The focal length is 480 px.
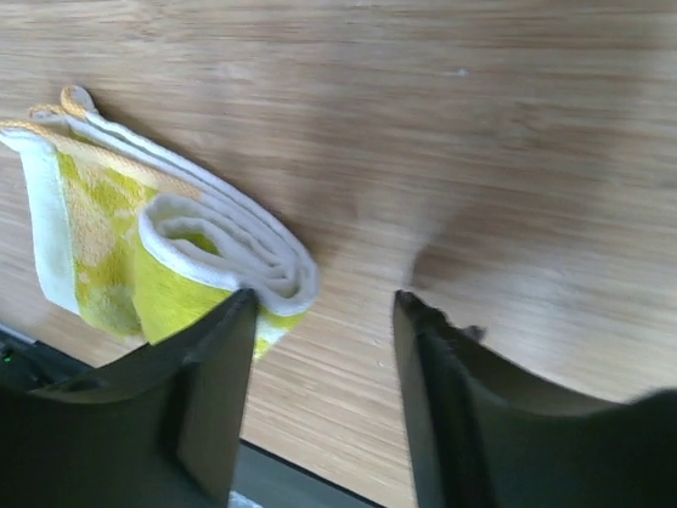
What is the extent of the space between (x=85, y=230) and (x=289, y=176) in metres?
0.103

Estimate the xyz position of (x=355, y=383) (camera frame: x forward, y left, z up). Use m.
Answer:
(0.208, -0.007, -0.056)

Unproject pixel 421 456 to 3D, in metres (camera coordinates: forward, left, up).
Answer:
(0.106, -0.018, -0.045)

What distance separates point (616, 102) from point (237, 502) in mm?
455

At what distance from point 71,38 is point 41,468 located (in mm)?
150

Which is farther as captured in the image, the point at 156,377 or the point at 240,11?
the point at 240,11

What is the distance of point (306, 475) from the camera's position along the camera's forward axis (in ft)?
1.024

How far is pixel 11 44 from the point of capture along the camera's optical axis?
0.547 feet

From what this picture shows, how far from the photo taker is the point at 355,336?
0.184 meters

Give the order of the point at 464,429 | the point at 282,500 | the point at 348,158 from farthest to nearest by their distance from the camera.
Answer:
1. the point at 282,500
2. the point at 348,158
3. the point at 464,429

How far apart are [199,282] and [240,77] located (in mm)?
65

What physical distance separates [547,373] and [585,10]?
104 millimetres

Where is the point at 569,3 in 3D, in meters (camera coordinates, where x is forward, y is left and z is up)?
(0.084, -0.041, 0.045)

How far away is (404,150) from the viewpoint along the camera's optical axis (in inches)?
4.71

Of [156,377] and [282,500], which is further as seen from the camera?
[282,500]

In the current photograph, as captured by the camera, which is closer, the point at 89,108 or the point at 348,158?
the point at 348,158

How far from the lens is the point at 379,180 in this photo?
130 millimetres

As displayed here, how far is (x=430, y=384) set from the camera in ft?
0.320

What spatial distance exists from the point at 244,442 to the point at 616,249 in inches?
11.48

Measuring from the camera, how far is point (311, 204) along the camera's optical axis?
148 millimetres

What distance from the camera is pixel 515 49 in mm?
92

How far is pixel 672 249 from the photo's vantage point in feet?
0.340

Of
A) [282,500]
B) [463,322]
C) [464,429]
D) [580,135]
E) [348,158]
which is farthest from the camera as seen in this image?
[282,500]
